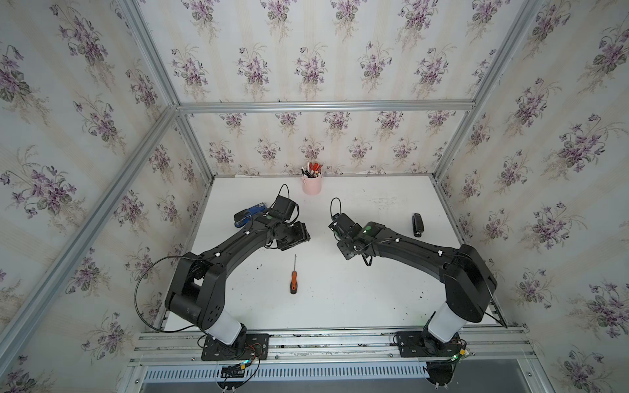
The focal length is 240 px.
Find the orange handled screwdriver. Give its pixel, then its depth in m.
(294, 285), 0.852 m
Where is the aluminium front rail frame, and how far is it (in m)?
(491, 347), 0.760 m
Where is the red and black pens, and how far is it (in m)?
(312, 170), 1.110 m
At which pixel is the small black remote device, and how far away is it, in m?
(417, 222), 1.011 m
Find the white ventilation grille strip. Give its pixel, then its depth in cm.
(383, 372), 71.3 cm
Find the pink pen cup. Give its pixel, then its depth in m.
(311, 186), 1.140 m
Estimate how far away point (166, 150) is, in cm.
92.4
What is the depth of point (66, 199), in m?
0.557
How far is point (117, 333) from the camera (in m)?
0.693
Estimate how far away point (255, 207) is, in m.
1.052
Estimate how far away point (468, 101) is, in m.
0.962
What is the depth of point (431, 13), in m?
0.766
